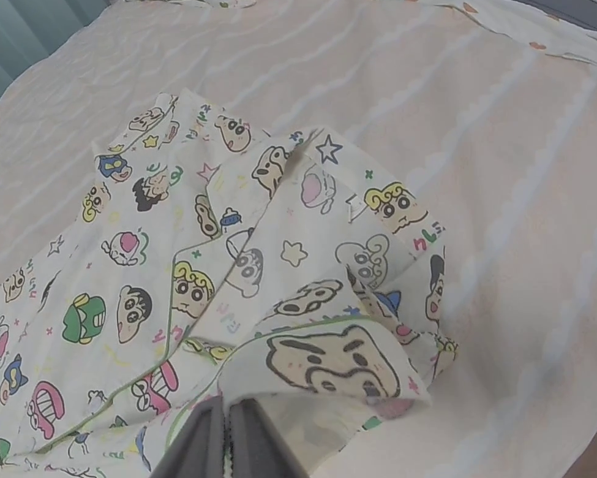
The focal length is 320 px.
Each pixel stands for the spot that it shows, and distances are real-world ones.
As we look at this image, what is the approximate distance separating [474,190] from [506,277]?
73 millimetres

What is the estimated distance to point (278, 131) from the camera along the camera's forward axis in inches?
12.52

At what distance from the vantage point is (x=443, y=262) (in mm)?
210

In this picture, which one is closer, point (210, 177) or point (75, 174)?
point (210, 177)

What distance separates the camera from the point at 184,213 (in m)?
0.268

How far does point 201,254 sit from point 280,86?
22.7cm

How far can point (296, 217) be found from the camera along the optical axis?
265mm

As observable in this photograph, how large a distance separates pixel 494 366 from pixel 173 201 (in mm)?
288

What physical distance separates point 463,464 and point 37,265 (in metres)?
0.436

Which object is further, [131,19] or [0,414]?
[131,19]

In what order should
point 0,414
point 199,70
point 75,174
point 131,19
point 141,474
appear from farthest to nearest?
point 131,19, point 199,70, point 75,174, point 0,414, point 141,474

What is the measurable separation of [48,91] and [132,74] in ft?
1.136

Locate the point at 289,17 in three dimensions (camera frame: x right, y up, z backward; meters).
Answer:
(0.002, 0.353, -0.451)

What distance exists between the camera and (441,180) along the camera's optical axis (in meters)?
0.258

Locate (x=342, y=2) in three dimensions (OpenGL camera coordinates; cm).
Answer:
(8.7, 36.9, -44.0)

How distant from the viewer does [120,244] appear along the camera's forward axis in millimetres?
283

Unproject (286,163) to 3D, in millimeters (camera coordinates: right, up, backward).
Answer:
(-9, 67, -281)

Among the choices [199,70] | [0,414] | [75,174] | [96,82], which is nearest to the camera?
[0,414]

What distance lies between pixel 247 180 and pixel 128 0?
102.8 centimetres

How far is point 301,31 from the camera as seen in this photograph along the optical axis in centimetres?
42.0

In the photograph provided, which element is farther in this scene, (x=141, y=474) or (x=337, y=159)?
(x=337, y=159)

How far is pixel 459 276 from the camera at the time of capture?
219 mm

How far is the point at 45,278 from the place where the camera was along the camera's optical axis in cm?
28.0
